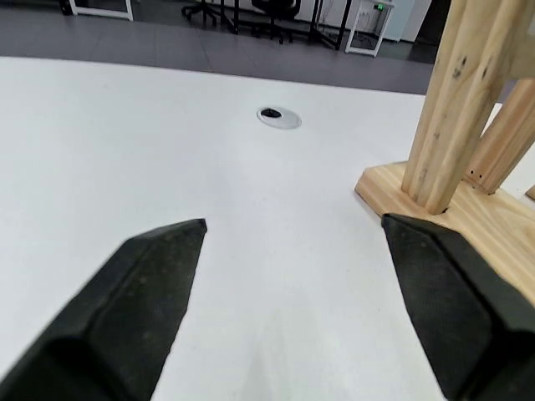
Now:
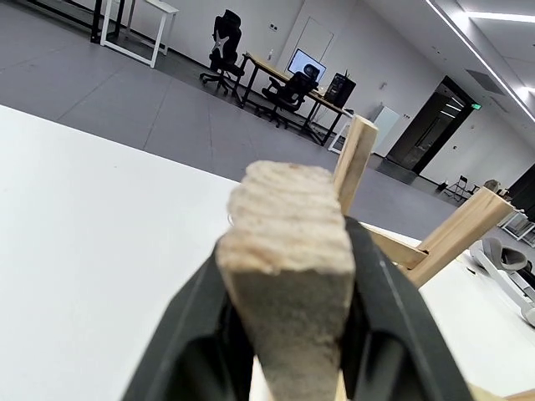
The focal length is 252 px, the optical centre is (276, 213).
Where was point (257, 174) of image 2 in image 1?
moved
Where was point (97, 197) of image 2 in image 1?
[95, 121]
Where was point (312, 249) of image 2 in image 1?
moved
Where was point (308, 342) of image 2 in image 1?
moved
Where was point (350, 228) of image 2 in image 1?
on the gripper
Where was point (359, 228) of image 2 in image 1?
on the gripper
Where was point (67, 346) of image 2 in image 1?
hidden
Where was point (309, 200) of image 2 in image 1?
moved
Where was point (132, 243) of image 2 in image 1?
[152, 160]
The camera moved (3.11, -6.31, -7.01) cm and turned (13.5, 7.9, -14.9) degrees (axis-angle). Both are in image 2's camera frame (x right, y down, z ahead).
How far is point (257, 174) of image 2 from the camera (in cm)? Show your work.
Same point in image 1: it moved, so can't triangulate
Estimated depth ~ 7.6 cm
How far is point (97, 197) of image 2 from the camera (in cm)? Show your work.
Same point in image 1: (95, 121)
Lens distortion: small
Without the rotation = (95, 121) rotated by (-13.5, -7.9, 14.9) degrees = (79, 129)
Parallax in y = 129 - 197 = -68 px
Pixels from centre = 129 - 213 = -84 px
Depth = (focal length * move down - pixels from centre * move ahead) / parallax = (252 * (-6.31) - (-84) * (-7.01)) / (-68) = (-1590.12 - 588.84) / (-68) = -2178.96 / (-68) = 32.0 cm
